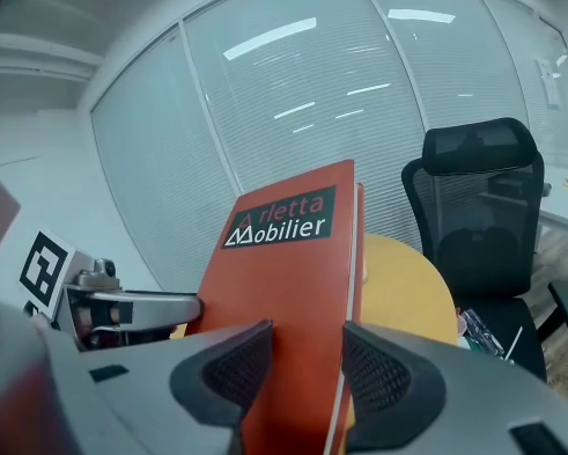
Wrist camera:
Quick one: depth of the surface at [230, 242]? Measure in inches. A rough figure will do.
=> Approximately 7 in.
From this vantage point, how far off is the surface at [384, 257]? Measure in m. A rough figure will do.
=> I'd say 0.51 m.
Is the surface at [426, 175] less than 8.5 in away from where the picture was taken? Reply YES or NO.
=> NO
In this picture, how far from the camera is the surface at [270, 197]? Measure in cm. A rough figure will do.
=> Roughly 18 cm.
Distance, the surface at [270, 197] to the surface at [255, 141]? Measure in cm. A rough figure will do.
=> Looks like 86 cm.
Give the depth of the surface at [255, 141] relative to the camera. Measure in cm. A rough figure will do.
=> Estimated at 90 cm.
